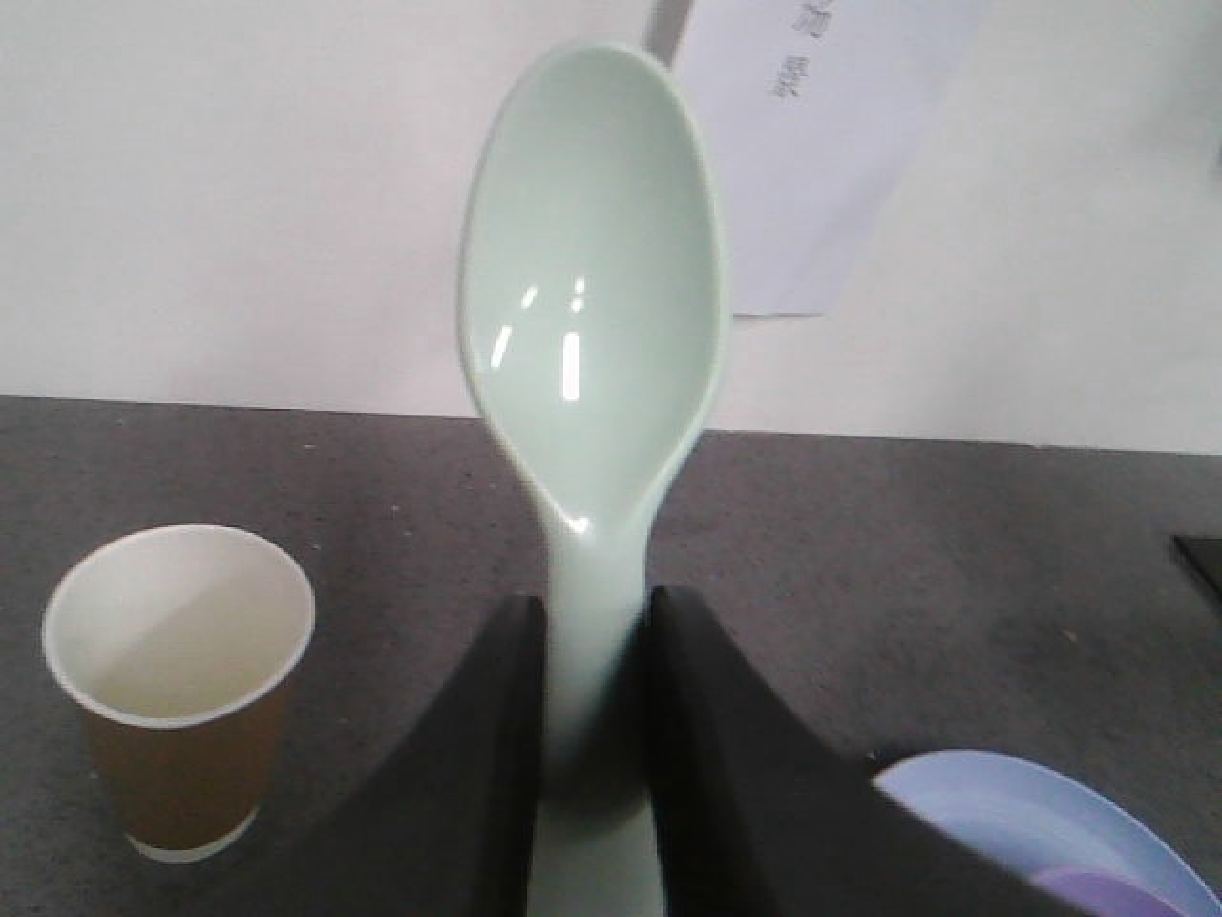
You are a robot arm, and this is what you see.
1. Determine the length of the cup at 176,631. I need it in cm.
About 12.0 cm.
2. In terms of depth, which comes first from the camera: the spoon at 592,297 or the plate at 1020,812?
Closer: the spoon
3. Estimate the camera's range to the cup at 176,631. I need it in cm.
Its depth is about 36.9 cm.
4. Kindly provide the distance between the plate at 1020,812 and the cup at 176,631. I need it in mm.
It comes to 423 mm.
